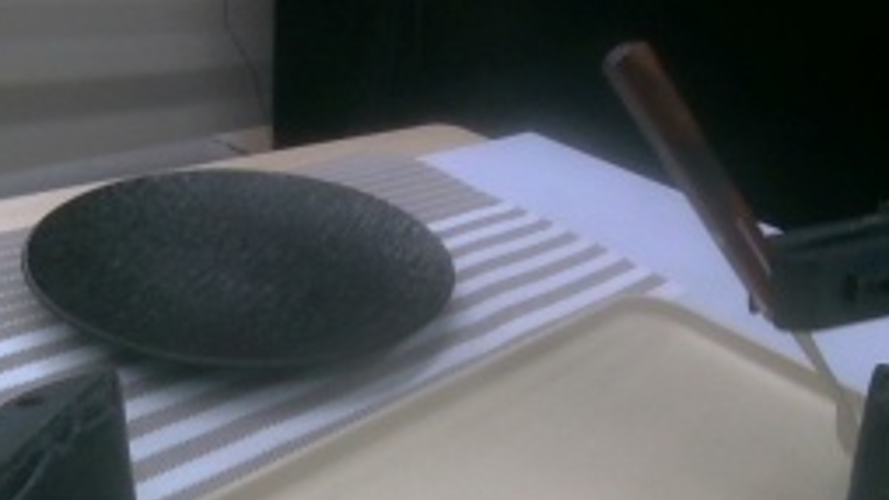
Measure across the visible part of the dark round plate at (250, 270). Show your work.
Actual size ~ 20.1 cm
Edge pixels: (26, 269), (449, 269)
Apparent size = 449 - 26 = 423 px
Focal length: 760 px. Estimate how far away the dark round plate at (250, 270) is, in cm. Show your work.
Depth = focal length * actual size / apparent size = 760 * 20.1 / 423 = 36.1 cm
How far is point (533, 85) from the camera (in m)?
1.238
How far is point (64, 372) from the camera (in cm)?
32.1
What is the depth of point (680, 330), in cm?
41.4
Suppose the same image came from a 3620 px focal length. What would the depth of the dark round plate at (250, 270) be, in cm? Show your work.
Depth = focal length * actual size / apparent size = 3620 * 20.1 / 423 = 172.0 cm
